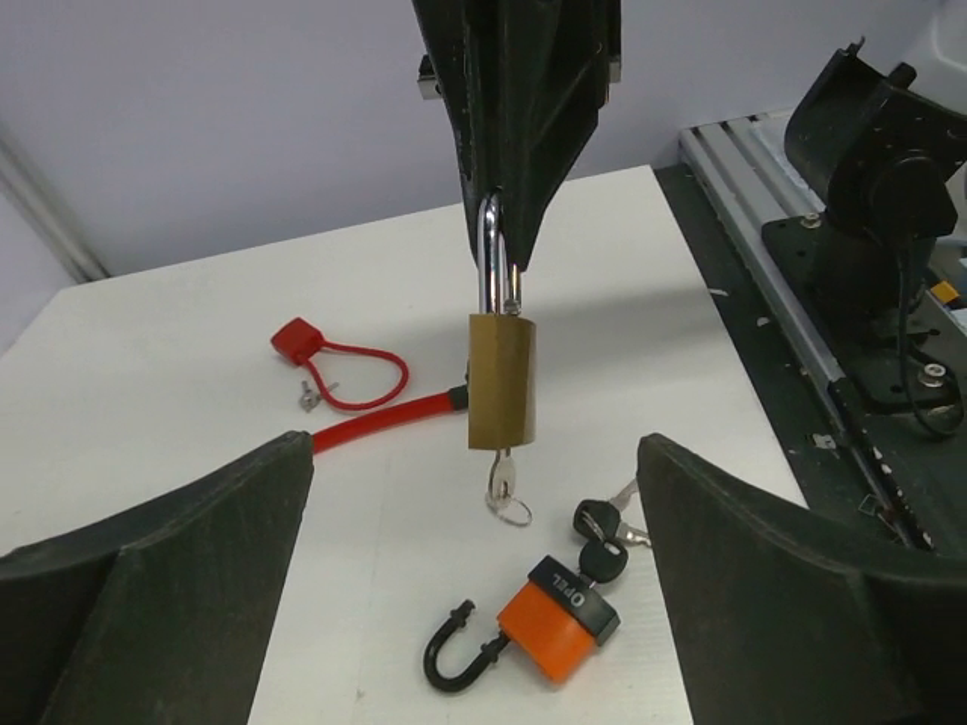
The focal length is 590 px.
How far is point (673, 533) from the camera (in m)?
0.12
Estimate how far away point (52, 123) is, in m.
0.62
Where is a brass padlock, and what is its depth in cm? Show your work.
Pixel: (502, 339)
Edges: (500, 449), (502, 315)
Size in pixels = √((502 − 500)² + (449 − 315)²) = 134 px
Actual size ≈ 3.8 cm
Distance = focal length × actual size / size in pixels = 590 × 3.8 / 134 = 16.7 cm
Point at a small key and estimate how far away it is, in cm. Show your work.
Pixel: (602, 562)
Edges: (579, 557), (625, 566)
Size in pixels = √((625 − 579)² + (566 − 557)²) = 47 px
Actual size ≈ 2.3 cm
Distance = focal length × actual size / size in pixels = 590 × 2.3 / 47 = 28.9 cm
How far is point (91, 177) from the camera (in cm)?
66.1
